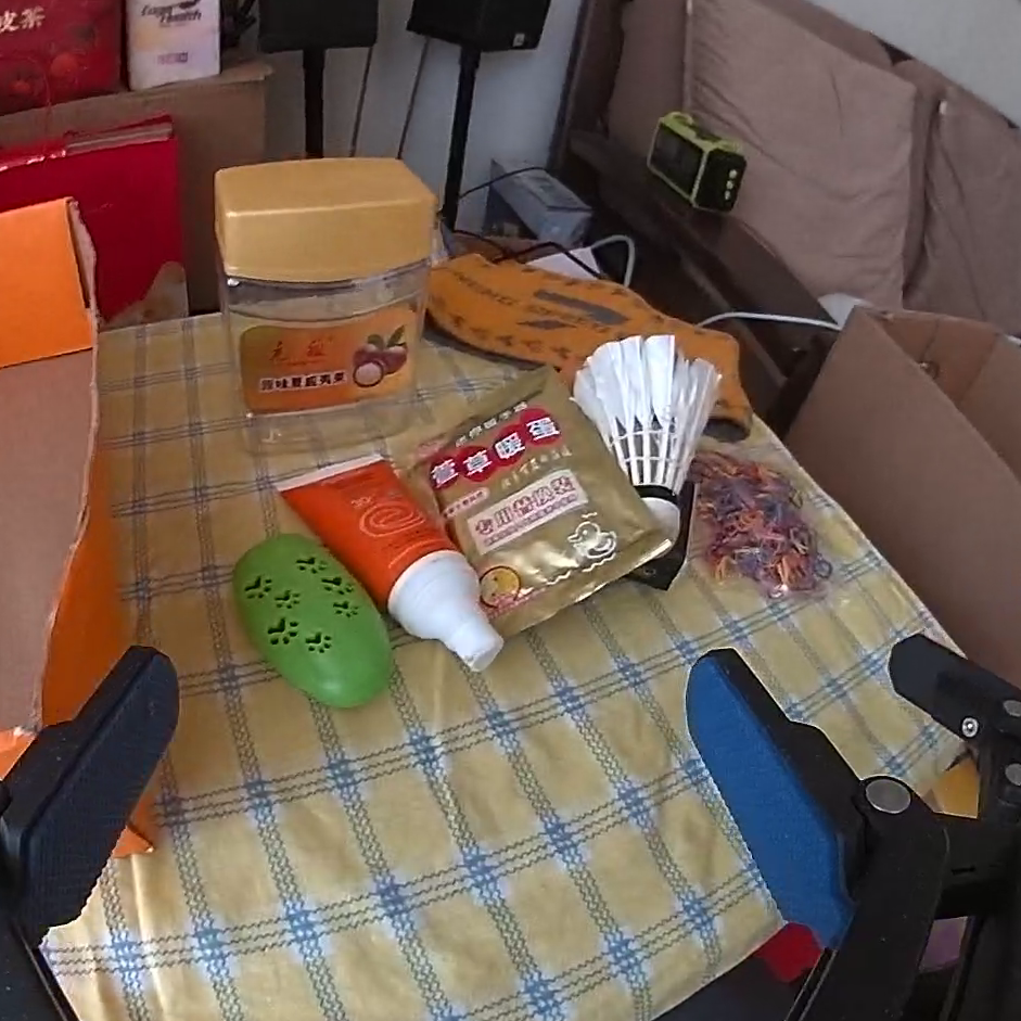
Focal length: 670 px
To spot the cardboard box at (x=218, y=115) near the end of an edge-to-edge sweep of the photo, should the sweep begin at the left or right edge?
Right.
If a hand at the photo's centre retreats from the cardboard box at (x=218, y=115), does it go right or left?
Right.
